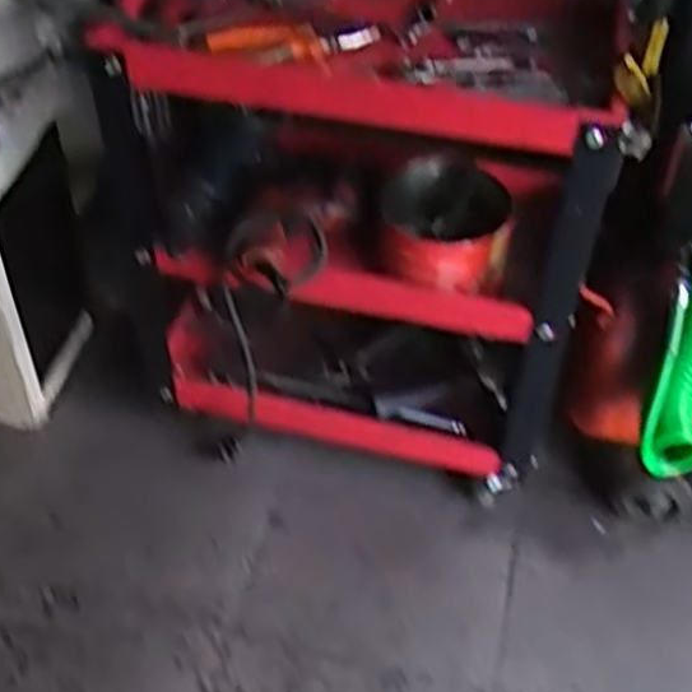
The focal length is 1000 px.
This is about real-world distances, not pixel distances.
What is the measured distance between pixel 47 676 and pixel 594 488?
65.2cm

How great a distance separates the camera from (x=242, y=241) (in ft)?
3.329

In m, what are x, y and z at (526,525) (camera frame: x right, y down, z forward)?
(0.218, 0.216, 1.194)

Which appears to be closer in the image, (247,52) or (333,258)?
(247,52)

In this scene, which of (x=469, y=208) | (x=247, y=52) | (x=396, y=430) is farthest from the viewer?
(x=396, y=430)

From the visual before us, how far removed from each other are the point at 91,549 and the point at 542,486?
1.780ft

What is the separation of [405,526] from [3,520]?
486mm

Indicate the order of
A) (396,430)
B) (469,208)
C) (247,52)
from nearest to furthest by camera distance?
(247,52), (469,208), (396,430)

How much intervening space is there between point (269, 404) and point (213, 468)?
0.139 meters

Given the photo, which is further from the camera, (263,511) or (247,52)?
(263,511)

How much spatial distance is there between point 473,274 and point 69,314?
0.612 metres

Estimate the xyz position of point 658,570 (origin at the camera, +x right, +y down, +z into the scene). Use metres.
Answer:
(0.364, 0.261, 1.152)

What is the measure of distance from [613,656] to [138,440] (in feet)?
2.079

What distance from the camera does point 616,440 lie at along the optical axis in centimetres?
115.6

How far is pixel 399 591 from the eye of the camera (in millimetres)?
1164

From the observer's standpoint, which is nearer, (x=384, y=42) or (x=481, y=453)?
(x=384, y=42)

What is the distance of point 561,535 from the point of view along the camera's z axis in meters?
1.187

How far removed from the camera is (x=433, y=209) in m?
1.084

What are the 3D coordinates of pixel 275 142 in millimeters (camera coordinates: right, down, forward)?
(-71, -208, 1018)

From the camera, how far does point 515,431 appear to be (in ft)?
3.854

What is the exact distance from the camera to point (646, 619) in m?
1.122

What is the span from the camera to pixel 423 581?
1.169 m

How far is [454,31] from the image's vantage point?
0.981 meters
